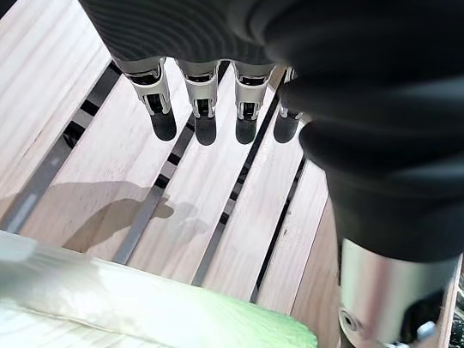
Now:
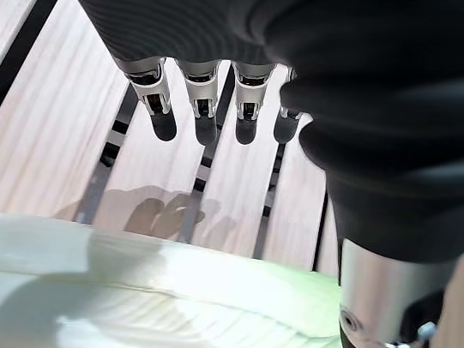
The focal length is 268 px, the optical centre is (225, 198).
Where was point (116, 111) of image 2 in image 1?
[76, 107]
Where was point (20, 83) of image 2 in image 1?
out of view
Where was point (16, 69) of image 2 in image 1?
out of view
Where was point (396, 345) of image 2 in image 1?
on the gripper
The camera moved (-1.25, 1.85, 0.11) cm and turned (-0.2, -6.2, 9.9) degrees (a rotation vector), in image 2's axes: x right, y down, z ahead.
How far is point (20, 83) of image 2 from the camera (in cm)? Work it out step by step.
In image 1: out of view, so can't triangulate
Estimated depth ≈ 16.8 cm
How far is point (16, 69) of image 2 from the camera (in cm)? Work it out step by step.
In image 1: out of view, so can't triangulate
Estimated depth ≈ 16.9 cm
